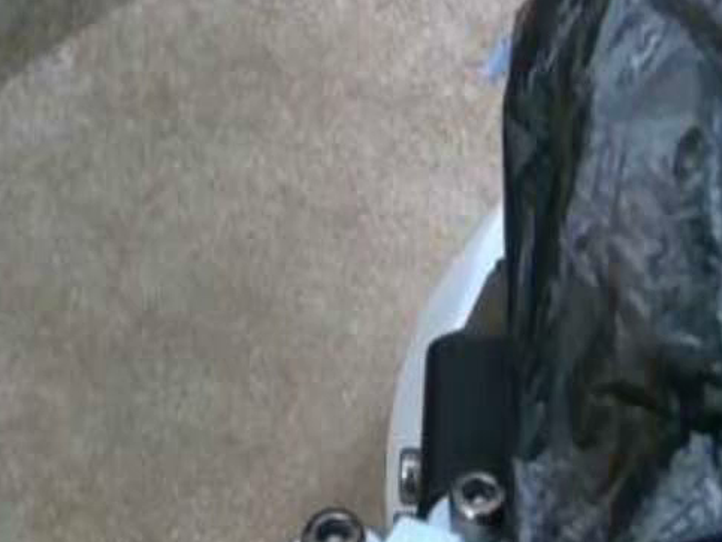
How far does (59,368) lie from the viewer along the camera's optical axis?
440 mm

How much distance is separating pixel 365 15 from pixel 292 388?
229 mm

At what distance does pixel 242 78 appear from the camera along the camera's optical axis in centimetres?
52.5

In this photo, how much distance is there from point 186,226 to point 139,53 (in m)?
0.102

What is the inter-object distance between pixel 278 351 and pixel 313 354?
0.021 metres

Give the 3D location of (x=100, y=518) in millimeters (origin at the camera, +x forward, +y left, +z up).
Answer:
(416, 140, -102)

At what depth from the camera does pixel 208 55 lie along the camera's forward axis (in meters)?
0.526

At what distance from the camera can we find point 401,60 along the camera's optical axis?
555 mm

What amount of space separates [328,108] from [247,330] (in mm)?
139

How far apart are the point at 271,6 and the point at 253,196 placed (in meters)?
0.119

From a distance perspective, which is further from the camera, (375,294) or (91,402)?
(375,294)

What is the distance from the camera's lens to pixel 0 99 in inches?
19.21

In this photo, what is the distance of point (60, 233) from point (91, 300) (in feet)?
0.124

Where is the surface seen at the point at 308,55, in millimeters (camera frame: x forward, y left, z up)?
(541, 35, 115)

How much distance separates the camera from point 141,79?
51.1 cm

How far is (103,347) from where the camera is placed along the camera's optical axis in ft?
1.468

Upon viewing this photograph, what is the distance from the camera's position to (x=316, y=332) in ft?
1.550

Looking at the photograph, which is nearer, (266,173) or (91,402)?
(91,402)

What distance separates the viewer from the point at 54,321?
1.468 ft

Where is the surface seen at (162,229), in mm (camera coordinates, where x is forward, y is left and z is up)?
(478, 121, 19)
